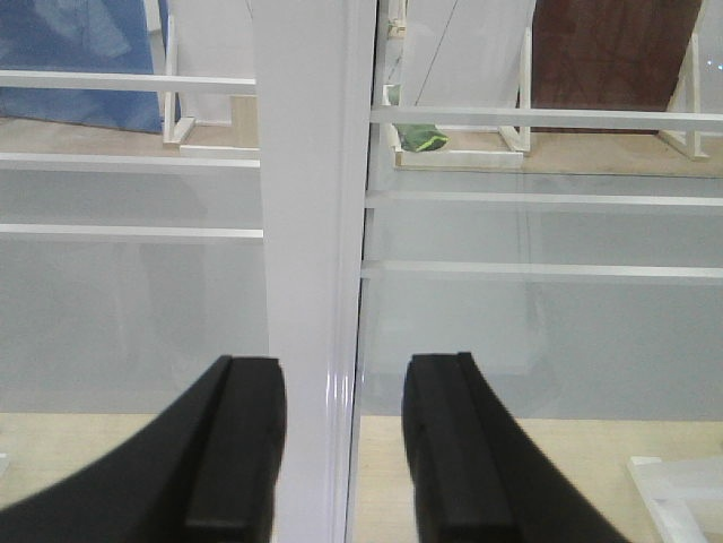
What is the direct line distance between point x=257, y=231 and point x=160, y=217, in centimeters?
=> 8.5
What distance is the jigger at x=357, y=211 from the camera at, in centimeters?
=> Not in this picture.
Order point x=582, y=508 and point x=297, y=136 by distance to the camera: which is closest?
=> point x=582, y=508
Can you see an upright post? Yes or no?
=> Yes.
